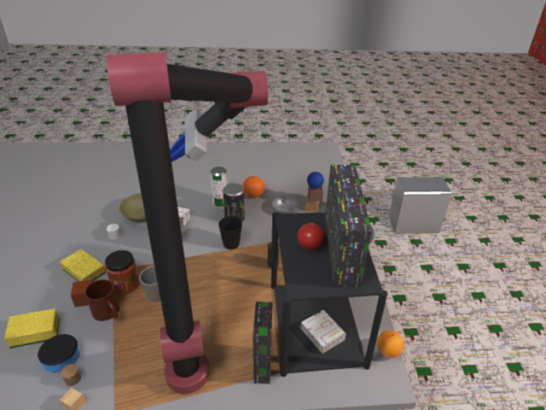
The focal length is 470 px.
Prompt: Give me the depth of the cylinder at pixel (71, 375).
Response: 1.06 m

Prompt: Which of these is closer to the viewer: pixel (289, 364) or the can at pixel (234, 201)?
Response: pixel (289, 364)

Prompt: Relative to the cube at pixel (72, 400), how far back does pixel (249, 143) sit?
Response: 0.93 m

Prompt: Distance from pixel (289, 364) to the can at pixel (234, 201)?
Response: 0.55 m

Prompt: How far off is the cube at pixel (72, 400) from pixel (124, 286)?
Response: 0.32 m

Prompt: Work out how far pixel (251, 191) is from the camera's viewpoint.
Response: 1.60 m

